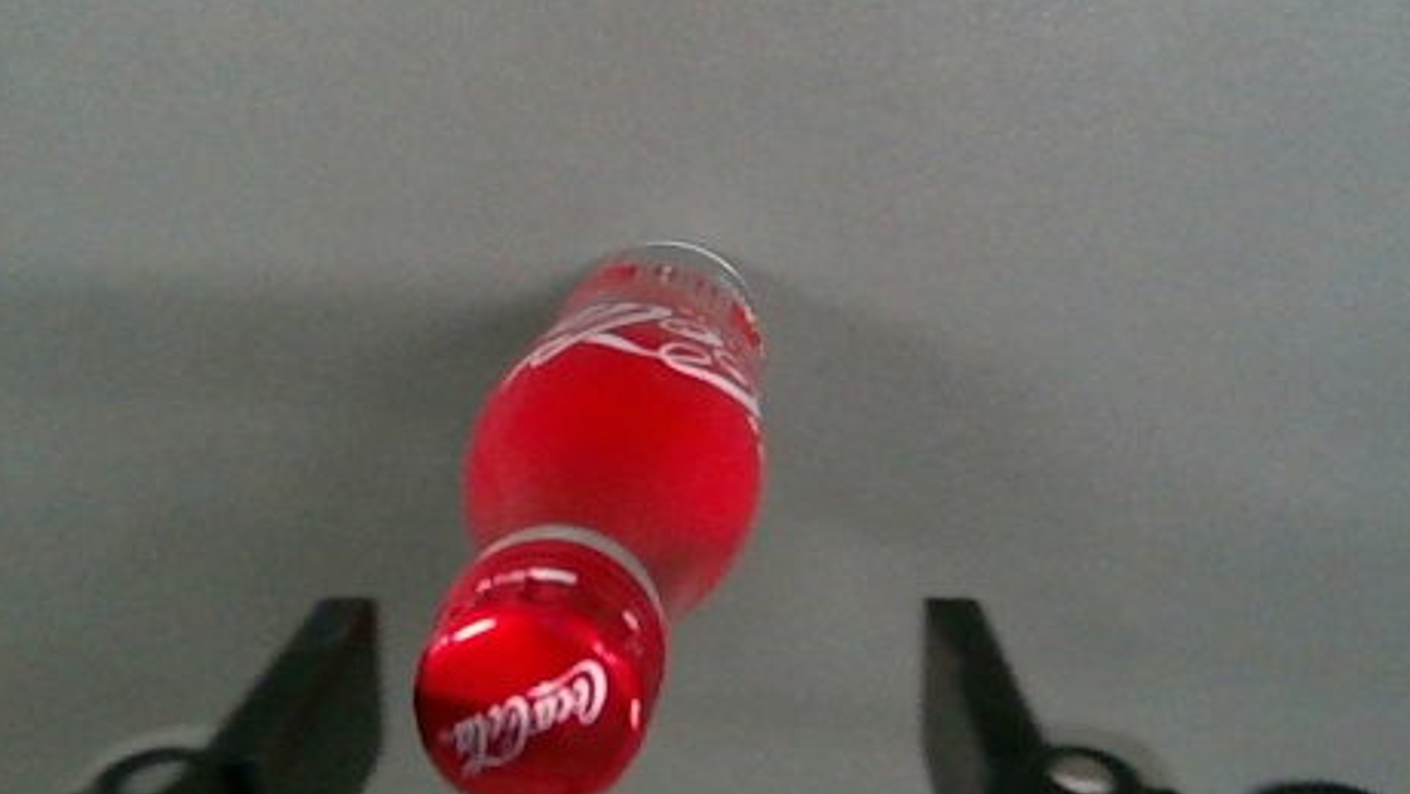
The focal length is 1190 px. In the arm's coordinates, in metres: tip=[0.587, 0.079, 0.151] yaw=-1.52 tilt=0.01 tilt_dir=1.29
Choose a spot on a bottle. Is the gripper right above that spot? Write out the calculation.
Bottle: pixel (617, 446)
Spot straight below the gripper: (636, 639)
Offset right in the picture: about -0.004 m
Offset up in the picture: about 0.020 m
Picture right, in the arm's axes = (cos(yaw), sin(yaw)) = (cos(-1.52), sin(-1.52)) = (0.051, -0.999)
Picture up, in the arm's axes = (-sin(yaw), cos(yaw)) = (0.999, 0.051)
Move = offset right * picture right + offset up * picture up = -0.004 * (0.051, -0.999) + 0.020 * (0.999, 0.051) = (0.020, 0.005) m
New position = tip + move = (0.587, 0.079) + (0.020, 0.005) = (0.607, 0.084) m
Length of the move = sqrt(0.020^2 + 0.005^2) = 0.021 m
Lined up (within 0.02 m)? 0.021 >= 0.02, so no
